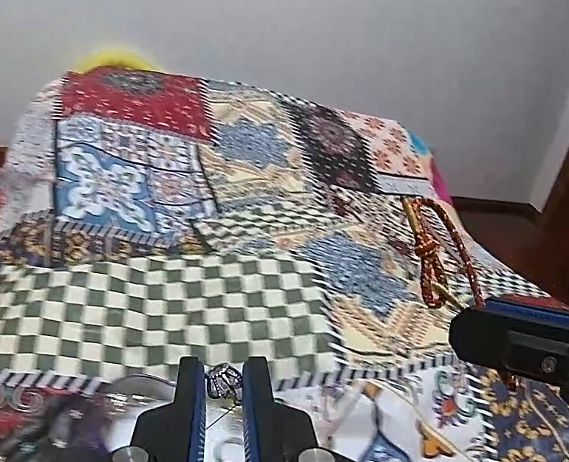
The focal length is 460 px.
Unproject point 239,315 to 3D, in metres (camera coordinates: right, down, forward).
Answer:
(-0.031, 0.060, 0.320)

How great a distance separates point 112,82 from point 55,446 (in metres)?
0.586

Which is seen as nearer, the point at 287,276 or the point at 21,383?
the point at 21,383

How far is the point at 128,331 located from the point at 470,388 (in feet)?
0.865

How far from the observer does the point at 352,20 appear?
1.449m

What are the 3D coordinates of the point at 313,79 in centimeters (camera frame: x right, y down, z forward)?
(11.1, -53.4, 154.4)

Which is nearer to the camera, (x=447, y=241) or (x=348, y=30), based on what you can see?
(x=447, y=241)

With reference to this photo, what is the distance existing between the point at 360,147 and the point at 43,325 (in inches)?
25.58

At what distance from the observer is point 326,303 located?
1.110 feet

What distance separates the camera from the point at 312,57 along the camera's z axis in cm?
149.3

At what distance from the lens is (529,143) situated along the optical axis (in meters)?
2.035

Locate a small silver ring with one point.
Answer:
[223, 378]

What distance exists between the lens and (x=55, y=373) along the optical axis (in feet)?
0.810

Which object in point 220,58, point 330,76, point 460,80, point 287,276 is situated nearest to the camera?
point 287,276

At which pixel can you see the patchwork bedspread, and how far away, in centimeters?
(151,300), 32.5 centimeters

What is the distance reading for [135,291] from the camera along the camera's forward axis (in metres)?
0.324

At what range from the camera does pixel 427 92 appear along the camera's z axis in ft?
5.609

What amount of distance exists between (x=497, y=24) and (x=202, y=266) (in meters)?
1.813

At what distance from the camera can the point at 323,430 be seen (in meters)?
0.277
